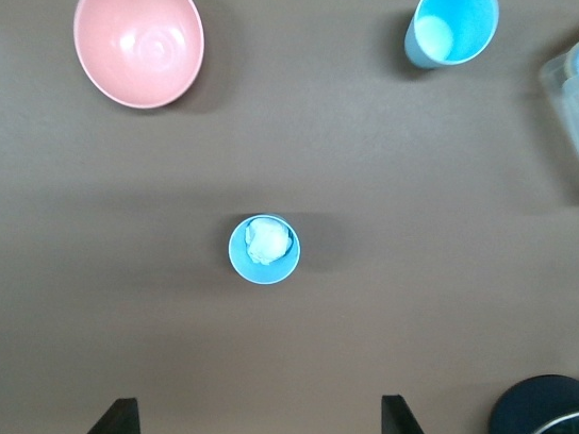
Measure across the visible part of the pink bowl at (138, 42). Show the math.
Physical size ≈ 13.1 cm
Edge pixels: (77, 51), (202, 51)
Apparent size = 202 − 77 = 125 px
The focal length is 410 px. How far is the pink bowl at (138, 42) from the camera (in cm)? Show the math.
Depth = focal length × physical size ÷ apparent size = 410 × 13.1 ÷ 125 = 43.0 cm
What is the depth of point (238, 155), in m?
0.496
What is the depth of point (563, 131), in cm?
47.5
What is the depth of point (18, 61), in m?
0.477
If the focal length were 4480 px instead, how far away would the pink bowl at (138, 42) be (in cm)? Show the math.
Depth = focal length × physical size ÷ apparent size = 4480 × 13.1 ÷ 125 = 469.5 cm
